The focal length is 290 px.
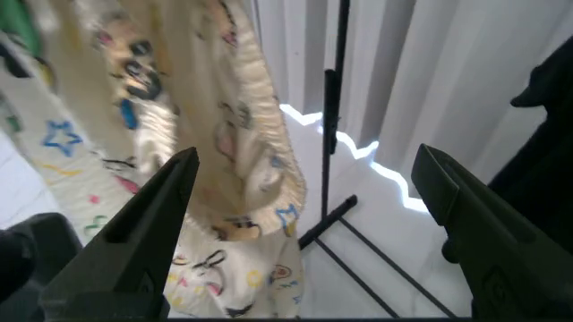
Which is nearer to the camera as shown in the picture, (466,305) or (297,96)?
(466,305)

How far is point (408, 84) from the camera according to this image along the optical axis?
3.346 ft

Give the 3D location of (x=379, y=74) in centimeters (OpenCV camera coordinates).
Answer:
(34.9, -32.2, 107.9)

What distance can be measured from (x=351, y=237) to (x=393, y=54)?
0.724 meters

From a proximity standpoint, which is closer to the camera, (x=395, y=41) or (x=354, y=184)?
(x=395, y=41)

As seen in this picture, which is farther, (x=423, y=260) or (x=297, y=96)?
(x=297, y=96)

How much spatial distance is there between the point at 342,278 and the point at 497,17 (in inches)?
37.08

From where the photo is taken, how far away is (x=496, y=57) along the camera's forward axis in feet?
2.409

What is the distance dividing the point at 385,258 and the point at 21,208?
5.402 feet

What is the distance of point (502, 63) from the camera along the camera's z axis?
732 millimetres

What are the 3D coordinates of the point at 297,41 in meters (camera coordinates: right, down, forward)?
(0.052, -0.515, 1.246)

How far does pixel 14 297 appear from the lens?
31.8cm

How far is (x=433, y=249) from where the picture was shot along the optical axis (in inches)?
44.14

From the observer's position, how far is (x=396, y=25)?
93.7 cm

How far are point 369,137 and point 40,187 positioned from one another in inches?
63.19

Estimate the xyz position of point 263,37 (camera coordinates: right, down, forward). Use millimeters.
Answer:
(-104, -588, 1371)

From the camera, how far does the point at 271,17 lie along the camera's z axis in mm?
1256

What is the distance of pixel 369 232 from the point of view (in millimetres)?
1200

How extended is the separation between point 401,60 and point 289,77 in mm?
571

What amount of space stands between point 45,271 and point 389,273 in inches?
42.30

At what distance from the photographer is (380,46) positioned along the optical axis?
3.299 ft
